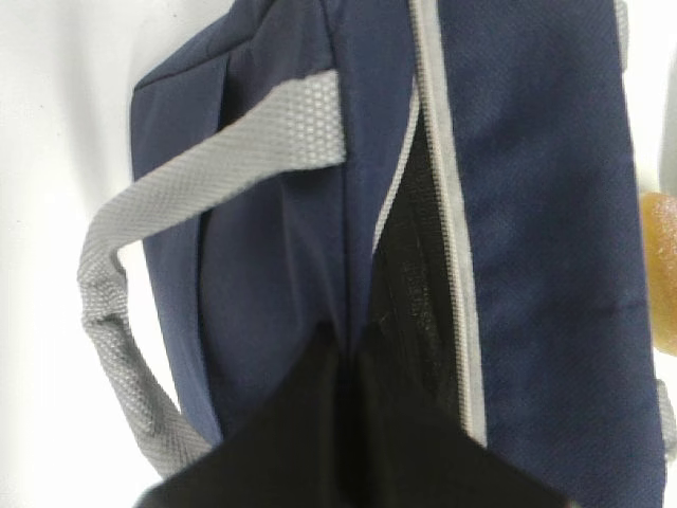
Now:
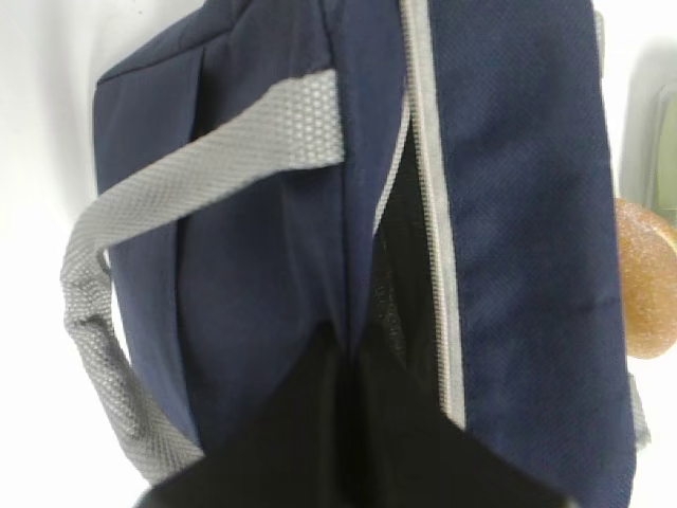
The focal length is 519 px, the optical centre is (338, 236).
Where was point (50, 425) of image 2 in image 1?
[94, 422]
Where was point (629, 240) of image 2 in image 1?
[672, 236]
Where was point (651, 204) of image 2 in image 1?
out of view
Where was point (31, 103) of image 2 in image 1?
[72, 108]
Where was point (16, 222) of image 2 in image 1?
[60, 225]
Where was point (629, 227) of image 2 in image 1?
[672, 222]
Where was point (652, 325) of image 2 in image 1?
out of view
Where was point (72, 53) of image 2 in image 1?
[110, 59]
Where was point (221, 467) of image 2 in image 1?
on the gripper
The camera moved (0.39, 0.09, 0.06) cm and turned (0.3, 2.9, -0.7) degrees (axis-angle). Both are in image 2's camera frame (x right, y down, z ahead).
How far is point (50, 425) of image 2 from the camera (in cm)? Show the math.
Same point in image 1: (94, 422)
Lens distortion: small
With the camera's turn undone = (94, 422) rotated by (-0.3, -2.9, 0.7) degrees = (58, 427)
Disparity in x = 58 - 50 = 8 px, too small to triangulate
Depth ≈ 26.2 cm
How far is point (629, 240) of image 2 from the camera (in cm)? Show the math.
Same point in image 1: (672, 236)
Lens distortion: small
With the camera's turn undone = (672, 236) rotated by (-0.3, -2.9, 0.7) degrees = (636, 242)
Disparity in x = 636 - 629 = 7 px, too small to triangulate
Depth ≈ 30.6 cm
